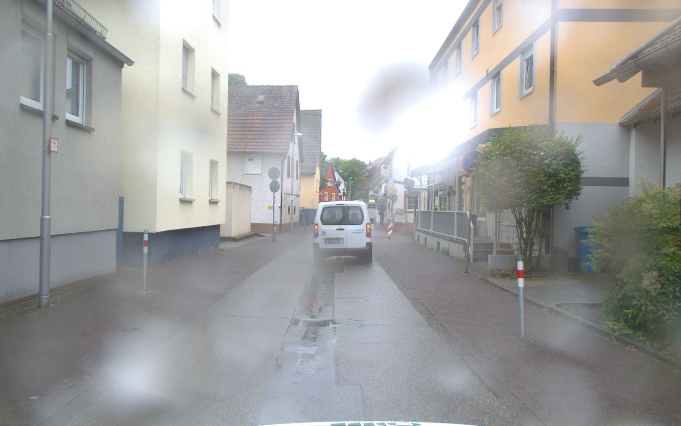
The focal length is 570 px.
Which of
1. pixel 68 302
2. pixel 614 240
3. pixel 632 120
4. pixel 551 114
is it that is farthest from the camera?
pixel 551 114

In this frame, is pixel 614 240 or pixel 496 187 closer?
pixel 614 240

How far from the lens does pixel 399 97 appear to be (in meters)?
34.4

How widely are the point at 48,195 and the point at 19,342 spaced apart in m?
2.60

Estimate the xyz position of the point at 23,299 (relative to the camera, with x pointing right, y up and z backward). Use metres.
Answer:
(-4.78, -1.27, -8.49)

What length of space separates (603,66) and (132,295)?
11.8 meters

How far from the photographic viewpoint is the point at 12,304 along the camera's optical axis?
8.22 m

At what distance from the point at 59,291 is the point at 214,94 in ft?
35.6

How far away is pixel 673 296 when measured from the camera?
6089 millimetres

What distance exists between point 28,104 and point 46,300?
2904mm

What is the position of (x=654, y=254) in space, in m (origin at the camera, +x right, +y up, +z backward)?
(3.44, -0.47, -6.38)

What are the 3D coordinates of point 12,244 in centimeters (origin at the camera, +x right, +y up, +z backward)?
(-476, -47, -817)

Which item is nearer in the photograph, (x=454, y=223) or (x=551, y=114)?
(x=551, y=114)

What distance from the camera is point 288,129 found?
38816mm

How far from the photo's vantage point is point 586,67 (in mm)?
14026

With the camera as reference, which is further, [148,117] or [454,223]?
[454,223]

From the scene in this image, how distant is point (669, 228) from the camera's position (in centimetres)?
635

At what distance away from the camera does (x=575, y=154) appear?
1237 cm

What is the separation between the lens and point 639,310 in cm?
673

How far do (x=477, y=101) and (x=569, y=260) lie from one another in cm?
1051

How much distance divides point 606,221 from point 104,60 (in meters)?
9.54

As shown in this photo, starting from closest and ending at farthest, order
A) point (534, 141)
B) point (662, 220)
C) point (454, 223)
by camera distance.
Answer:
1. point (662, 220)
2. point (534, 141)
3. point (454, 223)

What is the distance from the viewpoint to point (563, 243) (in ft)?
45.0
